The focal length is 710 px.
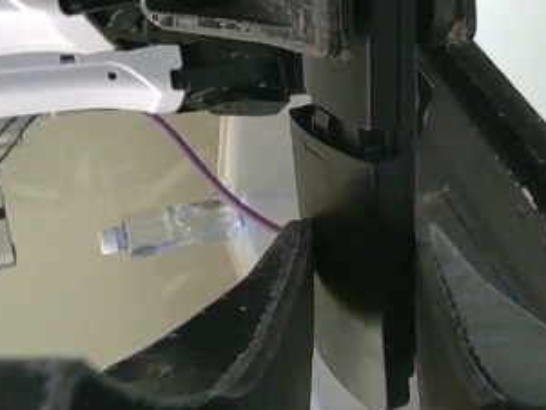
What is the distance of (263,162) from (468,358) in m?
0.765

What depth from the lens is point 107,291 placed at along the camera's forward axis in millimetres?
1523

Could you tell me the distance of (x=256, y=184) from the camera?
88.8cm

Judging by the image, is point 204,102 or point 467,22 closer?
point 467,22

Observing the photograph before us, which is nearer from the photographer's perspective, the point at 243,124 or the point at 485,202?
the point at 485,202

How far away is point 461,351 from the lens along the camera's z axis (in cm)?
7.8

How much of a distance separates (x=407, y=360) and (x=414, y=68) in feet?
0.184

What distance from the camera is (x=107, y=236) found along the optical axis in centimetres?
89.1

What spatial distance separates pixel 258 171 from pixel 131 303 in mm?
789

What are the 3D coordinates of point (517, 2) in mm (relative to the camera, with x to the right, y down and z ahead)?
(129, -107, 356)

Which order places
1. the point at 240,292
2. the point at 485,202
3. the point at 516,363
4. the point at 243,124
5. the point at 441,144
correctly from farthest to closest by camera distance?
1. the point at 243,124
2. the point at 441,144
3. the point at 485,202
4. the point at 240,292
5. the point at 516,363

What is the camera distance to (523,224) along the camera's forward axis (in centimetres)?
38.0

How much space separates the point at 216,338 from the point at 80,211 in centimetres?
133.6

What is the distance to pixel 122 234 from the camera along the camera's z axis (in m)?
0.892

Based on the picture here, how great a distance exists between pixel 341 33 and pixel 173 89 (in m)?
0.354

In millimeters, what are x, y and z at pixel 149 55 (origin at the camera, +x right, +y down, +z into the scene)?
(-75, -93, 448)

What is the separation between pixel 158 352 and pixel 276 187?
0.725 metres

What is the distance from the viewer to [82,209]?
1.376 metres

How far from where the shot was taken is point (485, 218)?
41.2 cm

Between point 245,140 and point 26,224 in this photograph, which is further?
point 26,224

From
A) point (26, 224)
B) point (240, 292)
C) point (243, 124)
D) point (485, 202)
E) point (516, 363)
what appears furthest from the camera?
point (26, 224)

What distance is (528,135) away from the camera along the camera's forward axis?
14.92 inches

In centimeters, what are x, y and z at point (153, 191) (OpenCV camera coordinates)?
(-22.3, -2.8, 139.5)
